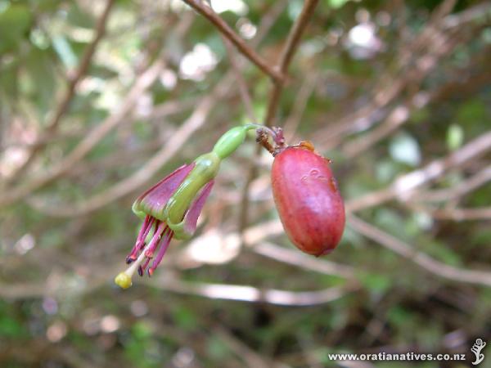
**How far would I have to move to get from the fuchsia flower at (175, 206) to the ripe fruit at (308, 199) in a straight line?**
0.6in

**Find the depth of the fuchsia flower at (175, 206).**
3.4in

**How far away does the ripe fruit at (308, 199) sit from the point where this was shot?**
3.2in

**Work out how far the spot at pixel (302, 225) is from the camera's viewpoint.**
3.2in

**Please give distance of the spot at pixel (183, 205) from the spot at pixel (302, 225).**
0.5in

**Range to the spot at pixel (183, 205)?**
3.4in

**how far is the spot at pixel (186, 206) from the spot at pixel (191, 186) in real life**
0.1in

